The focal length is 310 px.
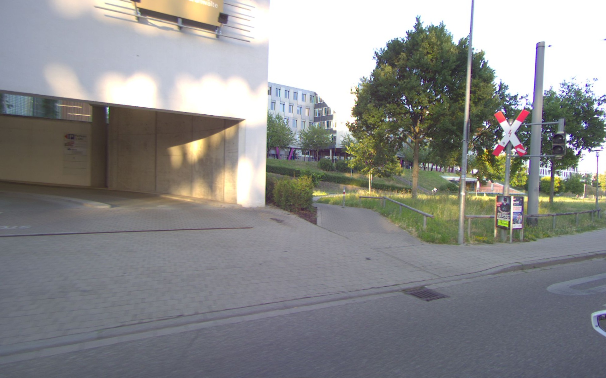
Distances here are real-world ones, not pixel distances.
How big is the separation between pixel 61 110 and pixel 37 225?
230 ft

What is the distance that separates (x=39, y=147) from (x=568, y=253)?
23.4 m

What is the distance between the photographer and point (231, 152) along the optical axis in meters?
13.2

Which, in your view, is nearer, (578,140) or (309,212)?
(309,212)

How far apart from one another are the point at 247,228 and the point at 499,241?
6.87 meters

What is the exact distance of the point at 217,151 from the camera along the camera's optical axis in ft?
45.6

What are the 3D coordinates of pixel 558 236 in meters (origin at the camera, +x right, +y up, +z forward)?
(7.68, -1.33, 9.43)

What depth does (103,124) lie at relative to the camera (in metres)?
18.3

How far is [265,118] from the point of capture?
13152 mm

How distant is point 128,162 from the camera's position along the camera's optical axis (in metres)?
16.5

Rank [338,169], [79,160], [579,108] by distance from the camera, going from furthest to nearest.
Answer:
[338,169], [579,108], [79,160]

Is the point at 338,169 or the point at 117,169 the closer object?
the point at 117,169

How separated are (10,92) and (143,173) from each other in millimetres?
6857

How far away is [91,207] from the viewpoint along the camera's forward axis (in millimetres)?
10215

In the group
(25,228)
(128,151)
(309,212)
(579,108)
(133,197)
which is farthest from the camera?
(579,108)

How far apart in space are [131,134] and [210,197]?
619 centimetres

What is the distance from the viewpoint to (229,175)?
13.3 m

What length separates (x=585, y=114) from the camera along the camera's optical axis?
24675 mm

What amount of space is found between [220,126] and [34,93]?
6.18 metres

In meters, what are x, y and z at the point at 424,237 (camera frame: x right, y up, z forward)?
(3.22, -1.20, 8.37)

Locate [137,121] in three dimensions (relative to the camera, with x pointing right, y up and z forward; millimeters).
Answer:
(-8877, 3537, 16388)

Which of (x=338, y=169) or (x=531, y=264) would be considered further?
(x=338, y=169)

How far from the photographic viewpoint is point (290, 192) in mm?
12422
